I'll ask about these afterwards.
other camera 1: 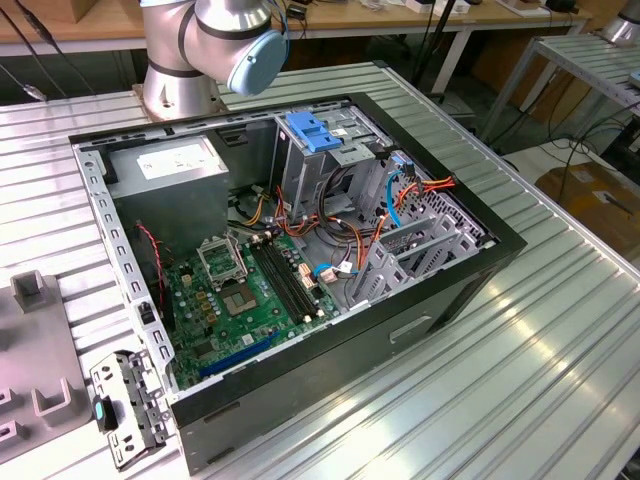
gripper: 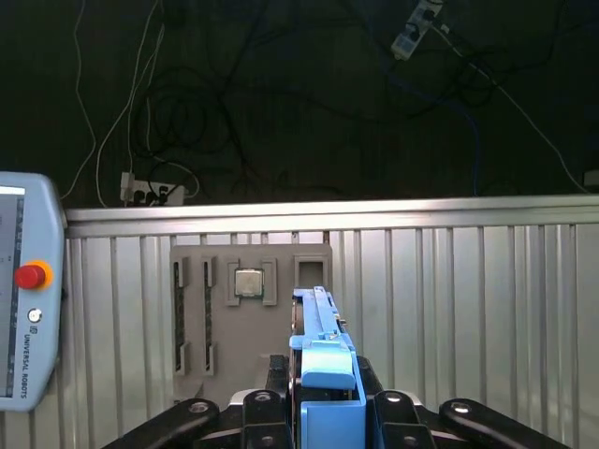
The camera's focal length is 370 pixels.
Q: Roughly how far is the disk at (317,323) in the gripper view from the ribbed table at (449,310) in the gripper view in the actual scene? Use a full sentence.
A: Taking depth into account, the disk at (317,323) in the gripper view and the ribbed table at (449,310) in the gripper view are 14.4 inches apart.
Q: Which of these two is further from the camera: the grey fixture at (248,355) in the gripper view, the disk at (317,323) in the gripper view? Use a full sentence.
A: In terms of distance to the camera, between the grey fixture at (248,355) in the gripper view and the disk at (317,323) in the gripper view the larger belongs to the grey fixture.
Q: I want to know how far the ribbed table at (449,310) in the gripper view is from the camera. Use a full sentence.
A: Judging by eye, the ribbed table at (449,310) in the gripper view is 18.8 inches from the camera.
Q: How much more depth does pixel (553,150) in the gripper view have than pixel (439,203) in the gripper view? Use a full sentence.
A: Seen from the camera, pixel (553,150) in the gripper view lies further off than pixel (439,203) in the gripper view by about 32.5 inches.
